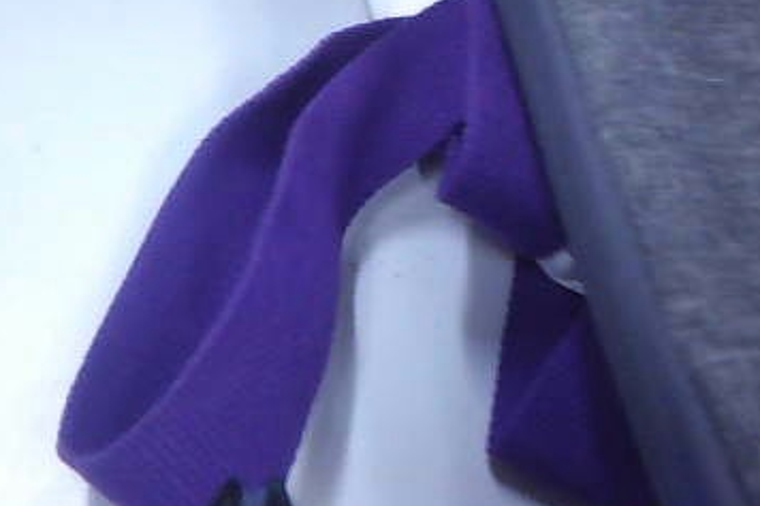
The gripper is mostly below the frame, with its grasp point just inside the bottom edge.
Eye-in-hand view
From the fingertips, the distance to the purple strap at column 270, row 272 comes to 0.117 meters.
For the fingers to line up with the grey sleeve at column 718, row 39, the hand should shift 0.086 meters to the right.
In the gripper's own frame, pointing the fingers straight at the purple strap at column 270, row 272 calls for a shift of 0.009 meters to the left and 0.058 meters down.
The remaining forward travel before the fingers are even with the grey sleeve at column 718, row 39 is 0.126 meters.
